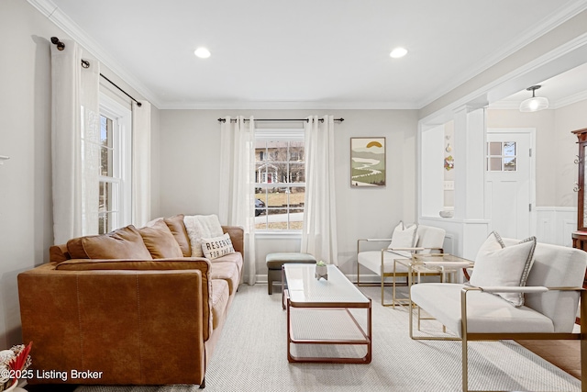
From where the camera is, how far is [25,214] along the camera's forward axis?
210 cm

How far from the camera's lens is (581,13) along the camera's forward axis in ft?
7.20

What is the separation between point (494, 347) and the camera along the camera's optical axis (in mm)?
2555

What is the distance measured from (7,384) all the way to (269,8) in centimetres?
263

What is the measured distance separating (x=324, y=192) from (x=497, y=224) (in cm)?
255

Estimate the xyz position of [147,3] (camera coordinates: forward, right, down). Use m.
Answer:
(2.23, -0.99, -1.31)

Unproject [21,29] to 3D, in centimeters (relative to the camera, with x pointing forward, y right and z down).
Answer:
(206, -171, -104)

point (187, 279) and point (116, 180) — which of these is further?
point (116, 180)

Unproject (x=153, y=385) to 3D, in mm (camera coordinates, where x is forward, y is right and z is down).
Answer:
(2027, -862, 1165)

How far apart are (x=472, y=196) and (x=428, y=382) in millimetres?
2251

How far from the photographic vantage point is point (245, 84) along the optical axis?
12.6ft

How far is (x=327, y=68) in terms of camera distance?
3.39 meters

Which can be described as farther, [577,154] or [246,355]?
[577,154]

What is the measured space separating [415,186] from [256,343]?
3.18 m

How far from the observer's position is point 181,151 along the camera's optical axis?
182 inches

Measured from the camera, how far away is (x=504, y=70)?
116 inches

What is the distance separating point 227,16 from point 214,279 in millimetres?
2105

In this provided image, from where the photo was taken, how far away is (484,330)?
1.94 m

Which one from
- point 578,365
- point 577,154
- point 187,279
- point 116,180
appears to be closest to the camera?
point 187,279

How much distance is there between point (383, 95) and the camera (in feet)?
14.3

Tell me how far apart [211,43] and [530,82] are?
282 centimetres

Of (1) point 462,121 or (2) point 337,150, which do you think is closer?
(1) point 462,121

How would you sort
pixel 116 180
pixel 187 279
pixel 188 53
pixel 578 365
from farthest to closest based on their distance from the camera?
pixel 116 180, pixel 188 53, pixel 578 365, pixel 187 279
